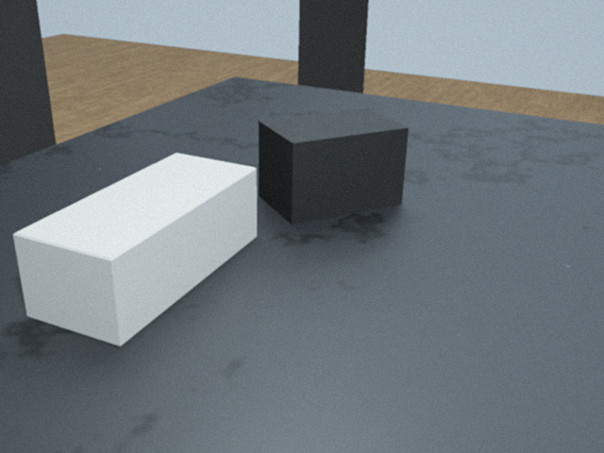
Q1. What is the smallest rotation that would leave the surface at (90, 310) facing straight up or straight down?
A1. 90 degrees

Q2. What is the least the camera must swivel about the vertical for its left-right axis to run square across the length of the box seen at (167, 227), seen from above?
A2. 24 degrees

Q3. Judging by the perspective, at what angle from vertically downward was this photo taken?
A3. 65 degrees

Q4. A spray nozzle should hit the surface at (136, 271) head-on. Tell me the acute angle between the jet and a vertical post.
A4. 90 degrees

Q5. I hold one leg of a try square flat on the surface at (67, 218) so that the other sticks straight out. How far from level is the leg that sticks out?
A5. 90 degrees

